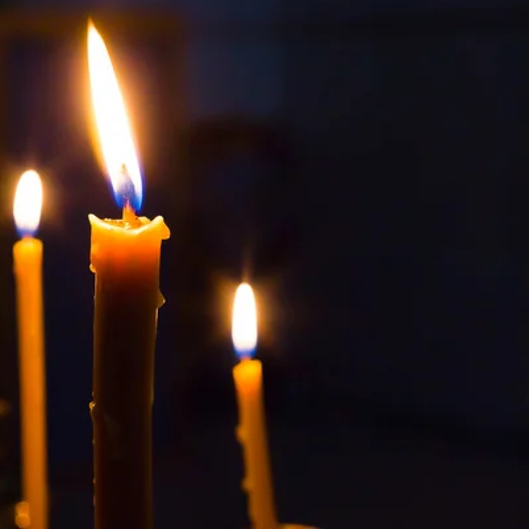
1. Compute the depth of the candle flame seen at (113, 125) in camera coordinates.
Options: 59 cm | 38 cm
38 cm
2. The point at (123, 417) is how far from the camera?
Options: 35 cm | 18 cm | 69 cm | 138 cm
35 cm
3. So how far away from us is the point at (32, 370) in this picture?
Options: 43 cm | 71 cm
43 cm
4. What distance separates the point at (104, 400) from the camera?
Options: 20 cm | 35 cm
35 cm
